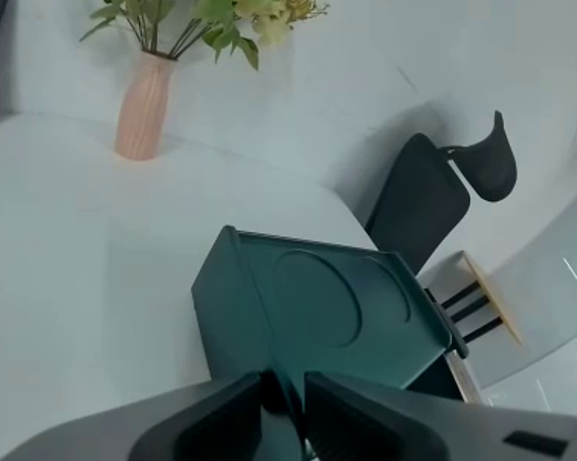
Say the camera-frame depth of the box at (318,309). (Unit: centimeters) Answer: 15.3 centimeters
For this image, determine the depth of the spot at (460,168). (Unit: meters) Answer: 0.560 meters
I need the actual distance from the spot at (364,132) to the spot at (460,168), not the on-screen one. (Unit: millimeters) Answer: 307 millimeters
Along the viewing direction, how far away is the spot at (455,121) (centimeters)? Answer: 57.3 centimeters
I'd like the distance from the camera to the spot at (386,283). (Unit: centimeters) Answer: 24.4 centimeters
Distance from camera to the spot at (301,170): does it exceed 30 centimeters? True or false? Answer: true
